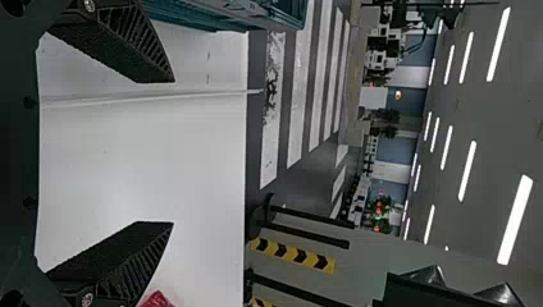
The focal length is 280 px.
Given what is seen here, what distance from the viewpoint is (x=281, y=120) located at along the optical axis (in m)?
2.90

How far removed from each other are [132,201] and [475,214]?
577.9 cm

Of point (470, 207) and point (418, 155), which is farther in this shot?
point (418, 155)

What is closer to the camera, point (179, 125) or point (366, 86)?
point (179, 125)

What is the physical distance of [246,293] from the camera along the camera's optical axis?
8.602ft

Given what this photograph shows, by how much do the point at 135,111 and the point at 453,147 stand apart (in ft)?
26.26

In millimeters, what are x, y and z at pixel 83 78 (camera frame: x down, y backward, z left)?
(-77, -286, 195)

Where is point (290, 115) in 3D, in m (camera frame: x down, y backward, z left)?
(-0.410, -3.129, -0.207)

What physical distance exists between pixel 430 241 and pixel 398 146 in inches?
271.74

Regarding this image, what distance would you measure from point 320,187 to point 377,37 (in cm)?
523.9

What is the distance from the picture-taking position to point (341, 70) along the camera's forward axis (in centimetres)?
557.9

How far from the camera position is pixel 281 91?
2.78 meters

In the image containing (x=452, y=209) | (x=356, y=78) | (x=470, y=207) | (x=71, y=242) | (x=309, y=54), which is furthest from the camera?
(x=356, y=78)

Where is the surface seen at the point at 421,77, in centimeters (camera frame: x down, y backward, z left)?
(-345.2, -1269.5, -691.3)

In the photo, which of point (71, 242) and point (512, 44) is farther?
point (512, 44)

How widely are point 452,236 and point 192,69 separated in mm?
6834

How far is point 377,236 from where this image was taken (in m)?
2.89

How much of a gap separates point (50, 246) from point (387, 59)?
968.1cm

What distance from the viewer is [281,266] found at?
100.36 inches

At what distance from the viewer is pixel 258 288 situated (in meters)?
2.70

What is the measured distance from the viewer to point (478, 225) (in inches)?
178.74

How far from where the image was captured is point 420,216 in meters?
9.42

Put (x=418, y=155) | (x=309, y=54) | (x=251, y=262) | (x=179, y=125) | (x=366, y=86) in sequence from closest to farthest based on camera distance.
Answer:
(x=179, y=125)
(x=251, y=262)
(x=309, y=54)
(x=366, y=86)
(x=418, y=155)
